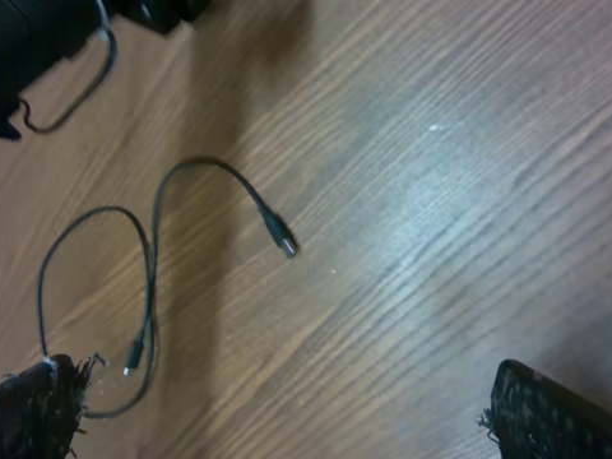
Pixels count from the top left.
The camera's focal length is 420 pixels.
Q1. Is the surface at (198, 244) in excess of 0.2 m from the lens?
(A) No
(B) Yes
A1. B

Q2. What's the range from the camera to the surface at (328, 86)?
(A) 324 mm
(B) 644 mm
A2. A

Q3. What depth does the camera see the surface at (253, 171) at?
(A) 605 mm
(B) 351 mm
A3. B

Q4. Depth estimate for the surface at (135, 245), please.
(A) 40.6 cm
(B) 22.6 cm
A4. A

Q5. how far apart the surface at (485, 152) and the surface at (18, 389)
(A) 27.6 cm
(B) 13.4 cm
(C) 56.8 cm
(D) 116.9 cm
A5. A

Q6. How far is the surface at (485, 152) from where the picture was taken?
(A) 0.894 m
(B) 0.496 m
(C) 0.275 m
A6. C

